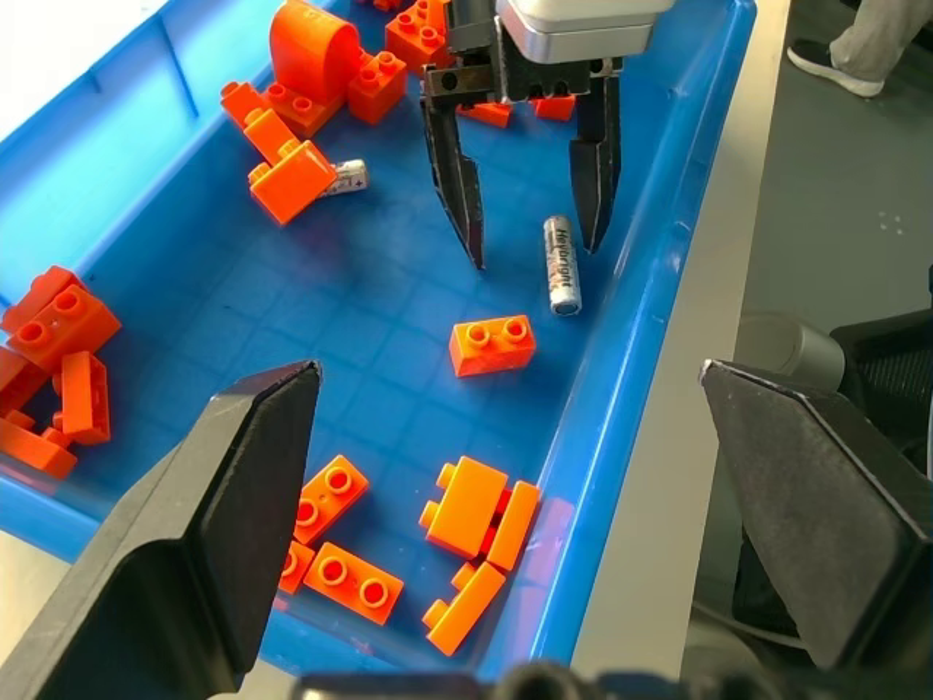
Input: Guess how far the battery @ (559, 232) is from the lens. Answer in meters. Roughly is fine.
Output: Around 0.25 meters.
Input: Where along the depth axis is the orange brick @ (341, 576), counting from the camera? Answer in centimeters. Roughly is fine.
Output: The camera is 18 centimeters from the orange brick @ (341, 576).
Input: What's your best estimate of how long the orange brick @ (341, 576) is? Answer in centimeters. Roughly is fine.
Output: My estimate is 3 centimeters.
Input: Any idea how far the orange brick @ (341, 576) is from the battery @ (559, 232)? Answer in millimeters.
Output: They're about 161 millimeters apart.
